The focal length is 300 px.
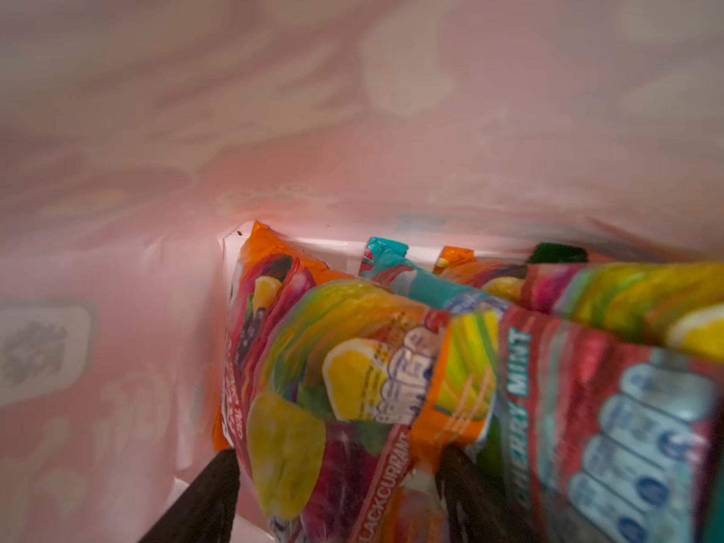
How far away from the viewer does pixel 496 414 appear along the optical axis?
0.271 feet

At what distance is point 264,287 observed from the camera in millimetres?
132

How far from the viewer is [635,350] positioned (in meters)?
0.071

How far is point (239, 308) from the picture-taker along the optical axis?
14.1 centimetres

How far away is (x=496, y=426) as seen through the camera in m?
0.083

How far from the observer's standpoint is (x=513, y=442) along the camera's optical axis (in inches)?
3.12

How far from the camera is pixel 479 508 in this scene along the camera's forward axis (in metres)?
0.067

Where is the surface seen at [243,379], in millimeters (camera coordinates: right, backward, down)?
(-49, -119, 42)

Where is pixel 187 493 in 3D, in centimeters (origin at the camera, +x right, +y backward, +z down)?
(-4.3, -6.8, 5.1)

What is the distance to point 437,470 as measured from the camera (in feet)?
0.285

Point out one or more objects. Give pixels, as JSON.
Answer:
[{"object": "orange fruit packet", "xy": [342, 358]}]
